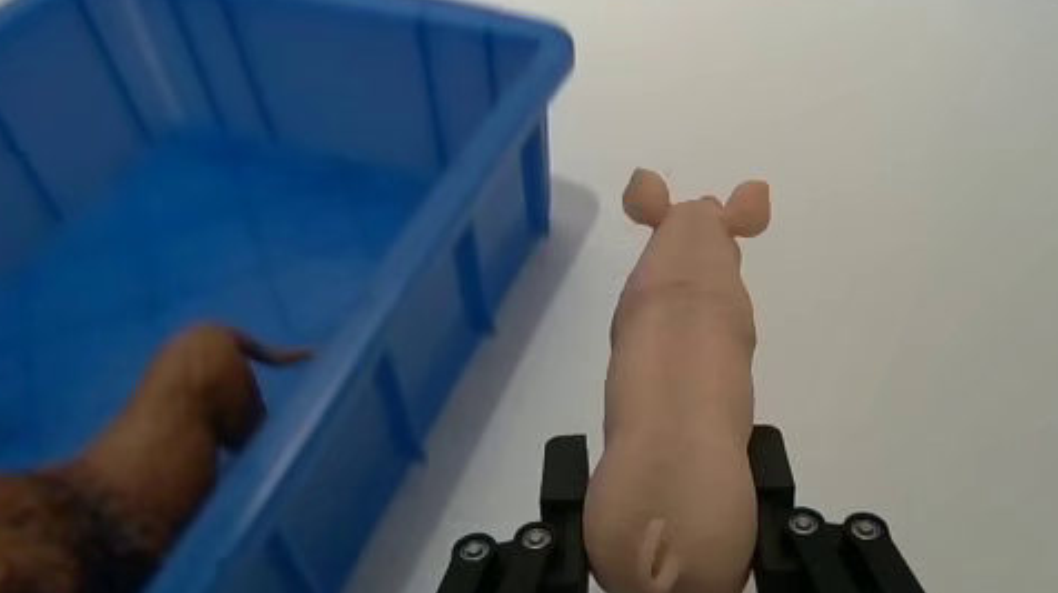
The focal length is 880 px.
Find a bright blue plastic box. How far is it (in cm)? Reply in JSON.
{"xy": [465, 41], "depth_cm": 27.8}
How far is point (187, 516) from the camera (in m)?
0.18
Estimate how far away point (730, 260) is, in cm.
18.3
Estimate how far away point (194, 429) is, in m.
0.19
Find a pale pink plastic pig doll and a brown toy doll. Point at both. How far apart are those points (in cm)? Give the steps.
Pale pink plastic pig doll: pixel (683, 336), depth ≈ 16.7 cm
Brown toy doll: pixel (110, 505), depth ≈ 16.9 cm
Gap in the image plane ≈ 11.6 cm
Depth gap = 16.9 − 16.7 = 0.2 cm
Straight-line distance = √(gap in the image plane² + depth gap²) = √(11.6² + 0.2²) = 11.6 cm
